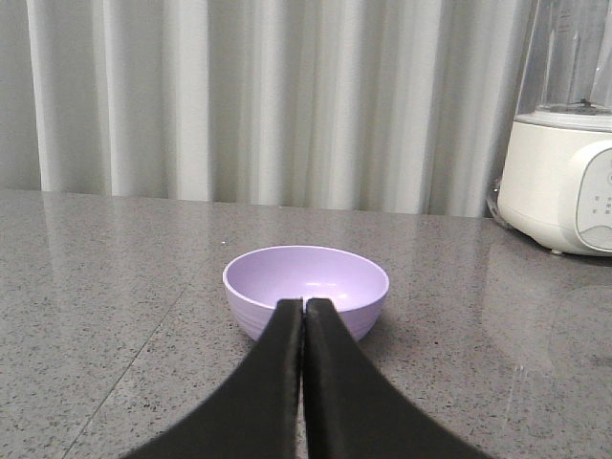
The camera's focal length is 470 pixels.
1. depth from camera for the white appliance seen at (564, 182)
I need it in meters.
0.581
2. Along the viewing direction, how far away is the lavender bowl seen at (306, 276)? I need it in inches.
17.1
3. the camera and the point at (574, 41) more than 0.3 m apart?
yes
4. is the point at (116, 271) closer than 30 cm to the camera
no
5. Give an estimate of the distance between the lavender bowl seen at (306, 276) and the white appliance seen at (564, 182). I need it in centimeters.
35.9
